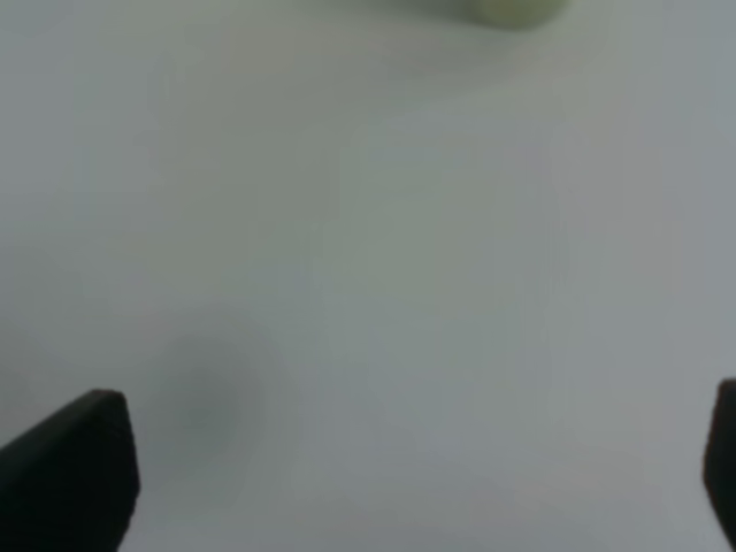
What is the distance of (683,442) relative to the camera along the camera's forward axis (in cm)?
25.9

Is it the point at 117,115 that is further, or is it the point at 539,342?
the point at 117,115

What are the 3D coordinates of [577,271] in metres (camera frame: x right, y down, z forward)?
(0.085, 0.000, 0.282)

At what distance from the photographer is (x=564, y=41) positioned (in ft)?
1.029

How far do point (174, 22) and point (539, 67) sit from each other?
0.173m

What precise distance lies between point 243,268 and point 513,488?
140 millimetres

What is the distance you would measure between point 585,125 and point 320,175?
116mm

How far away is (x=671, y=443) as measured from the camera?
10.20 inches

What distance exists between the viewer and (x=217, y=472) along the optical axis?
27.5 cm

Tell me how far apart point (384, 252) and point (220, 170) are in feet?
0.276

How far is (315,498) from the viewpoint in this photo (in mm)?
268

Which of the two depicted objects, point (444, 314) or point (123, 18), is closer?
point (444, 314)

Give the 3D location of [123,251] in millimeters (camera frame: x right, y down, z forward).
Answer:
(-106, -9, 307)

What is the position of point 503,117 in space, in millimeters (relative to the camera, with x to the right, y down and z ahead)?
(59, -67, 306)

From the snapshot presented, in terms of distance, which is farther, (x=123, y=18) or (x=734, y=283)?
(x=123, y=18)

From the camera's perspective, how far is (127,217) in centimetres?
31.2

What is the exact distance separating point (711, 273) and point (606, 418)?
7.1 cm

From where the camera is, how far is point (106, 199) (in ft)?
1.035

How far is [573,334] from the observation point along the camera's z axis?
0.275 meters

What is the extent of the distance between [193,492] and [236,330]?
0.213 ft

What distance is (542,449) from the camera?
26.3cm
